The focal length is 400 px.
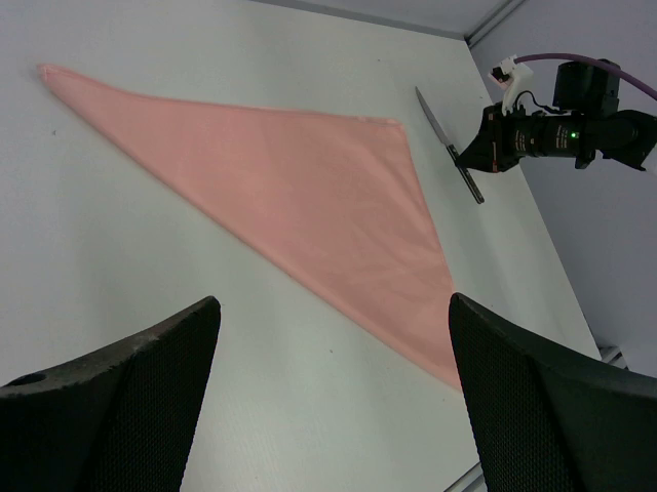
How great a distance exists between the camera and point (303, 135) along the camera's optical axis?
0.541 m

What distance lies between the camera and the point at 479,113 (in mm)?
796

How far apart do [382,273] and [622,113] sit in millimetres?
346

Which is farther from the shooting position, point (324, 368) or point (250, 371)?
point (324, 368)

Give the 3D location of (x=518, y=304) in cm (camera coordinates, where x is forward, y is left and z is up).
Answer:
(67.5, -31.1, -9.5)

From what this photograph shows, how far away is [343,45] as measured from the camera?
64.3cm

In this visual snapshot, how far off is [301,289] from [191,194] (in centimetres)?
16.1

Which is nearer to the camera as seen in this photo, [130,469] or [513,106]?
[130,469]

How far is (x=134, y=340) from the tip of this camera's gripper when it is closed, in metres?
0.070

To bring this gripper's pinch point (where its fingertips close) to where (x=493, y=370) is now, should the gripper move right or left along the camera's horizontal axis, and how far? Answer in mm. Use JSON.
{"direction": "right", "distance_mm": 43}

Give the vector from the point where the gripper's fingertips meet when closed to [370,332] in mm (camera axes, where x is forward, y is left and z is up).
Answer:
(350, -46, -86)

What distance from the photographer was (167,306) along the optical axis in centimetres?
38.7

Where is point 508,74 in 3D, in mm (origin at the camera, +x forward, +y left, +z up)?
(562, -245, 245)

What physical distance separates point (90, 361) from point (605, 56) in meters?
0.921

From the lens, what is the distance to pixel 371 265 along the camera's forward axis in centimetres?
53.2

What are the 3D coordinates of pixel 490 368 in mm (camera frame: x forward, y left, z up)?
(106, -41, -32)

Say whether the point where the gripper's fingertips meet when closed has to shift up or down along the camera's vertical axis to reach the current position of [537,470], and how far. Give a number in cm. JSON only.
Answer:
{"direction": "down", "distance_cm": 2.7}

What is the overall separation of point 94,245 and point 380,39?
1.892 ft

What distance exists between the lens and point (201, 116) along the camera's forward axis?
0.469 meters

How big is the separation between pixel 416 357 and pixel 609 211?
529 millimetres

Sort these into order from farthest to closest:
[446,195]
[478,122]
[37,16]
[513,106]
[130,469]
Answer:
[478,122]
[446,195]
[513,106]
[37,16]
[130,469]

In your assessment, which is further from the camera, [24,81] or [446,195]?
[446,195]

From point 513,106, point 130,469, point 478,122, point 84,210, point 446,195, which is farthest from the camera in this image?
point 478,122

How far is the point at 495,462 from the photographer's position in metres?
0.104

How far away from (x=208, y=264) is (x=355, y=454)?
26.2 centimetres

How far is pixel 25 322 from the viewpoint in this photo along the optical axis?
327mm

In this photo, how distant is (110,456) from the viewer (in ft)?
0.255
